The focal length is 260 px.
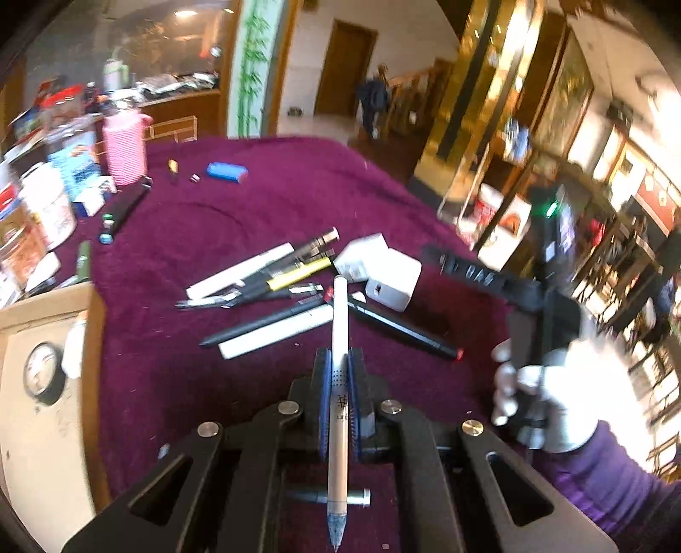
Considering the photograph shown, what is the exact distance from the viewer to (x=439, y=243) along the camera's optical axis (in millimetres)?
378

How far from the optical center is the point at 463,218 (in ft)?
6.949

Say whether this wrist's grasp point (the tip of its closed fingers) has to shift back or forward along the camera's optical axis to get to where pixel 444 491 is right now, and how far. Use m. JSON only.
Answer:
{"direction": "back", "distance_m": 0.088}

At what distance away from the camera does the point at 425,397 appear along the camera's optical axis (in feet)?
0.678

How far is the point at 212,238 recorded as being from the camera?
29.3 cm

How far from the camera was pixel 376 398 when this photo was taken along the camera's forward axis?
0.284 ft

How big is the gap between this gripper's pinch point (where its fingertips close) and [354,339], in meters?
0.108

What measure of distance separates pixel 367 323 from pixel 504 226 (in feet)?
9.117

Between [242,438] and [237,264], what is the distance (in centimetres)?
23.3

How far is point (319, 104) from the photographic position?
3.991m

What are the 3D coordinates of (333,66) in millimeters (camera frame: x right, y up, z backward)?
(-99, 3916, -3454)

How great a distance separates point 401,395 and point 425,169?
228.5 cm

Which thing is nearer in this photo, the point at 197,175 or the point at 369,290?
the point at 369,290

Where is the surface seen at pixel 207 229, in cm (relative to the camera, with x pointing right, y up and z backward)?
(-17.0, 7.3, -30.2)

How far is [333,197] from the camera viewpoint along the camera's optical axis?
1.362 ft

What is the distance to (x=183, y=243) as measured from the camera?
0.907 ft

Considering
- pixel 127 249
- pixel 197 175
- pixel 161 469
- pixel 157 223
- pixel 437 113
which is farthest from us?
pixel 437 113

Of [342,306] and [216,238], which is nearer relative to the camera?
[342,306]

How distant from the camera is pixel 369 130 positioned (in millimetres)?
2898

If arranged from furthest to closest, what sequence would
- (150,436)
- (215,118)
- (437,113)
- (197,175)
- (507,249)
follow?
(507,249) → (437,113) → (215,118) → (197,175) → (150,436)

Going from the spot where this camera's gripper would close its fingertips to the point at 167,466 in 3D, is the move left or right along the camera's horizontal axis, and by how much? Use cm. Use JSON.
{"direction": "left", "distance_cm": 4.6}

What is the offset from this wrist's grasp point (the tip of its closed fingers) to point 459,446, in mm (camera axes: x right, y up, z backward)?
(36, -13, 70)

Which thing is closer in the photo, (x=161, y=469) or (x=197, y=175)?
(x=161, y=469)

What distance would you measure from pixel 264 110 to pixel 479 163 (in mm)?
1689

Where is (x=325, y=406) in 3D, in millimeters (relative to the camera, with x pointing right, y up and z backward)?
(-4, -41, -82)

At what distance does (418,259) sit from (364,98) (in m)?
3.083

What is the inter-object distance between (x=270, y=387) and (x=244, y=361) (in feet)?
0.103
